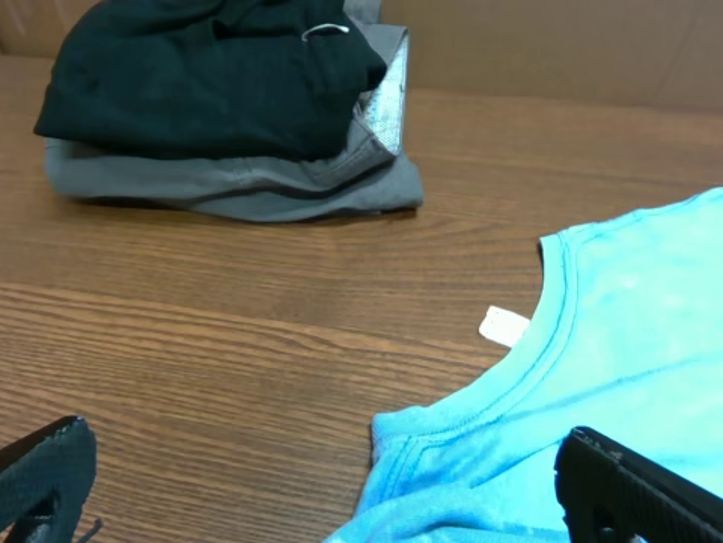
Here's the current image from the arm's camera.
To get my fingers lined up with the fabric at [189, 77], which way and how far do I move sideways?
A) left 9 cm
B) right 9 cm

A)

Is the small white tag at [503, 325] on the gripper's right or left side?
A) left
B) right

B)

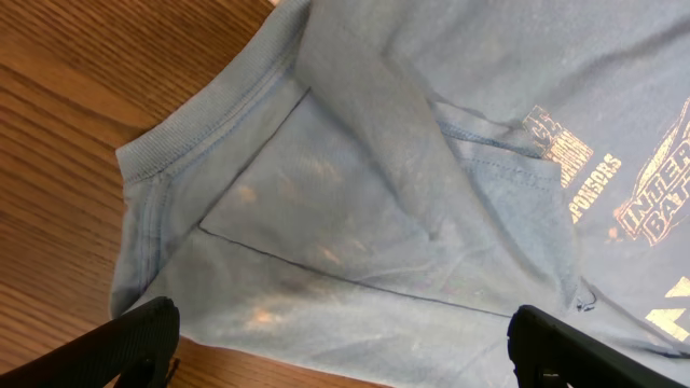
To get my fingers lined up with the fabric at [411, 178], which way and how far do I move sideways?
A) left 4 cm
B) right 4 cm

B)

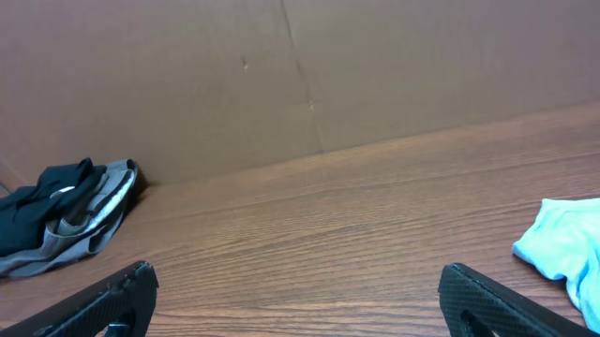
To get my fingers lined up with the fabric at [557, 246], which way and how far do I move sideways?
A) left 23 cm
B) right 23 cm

B)

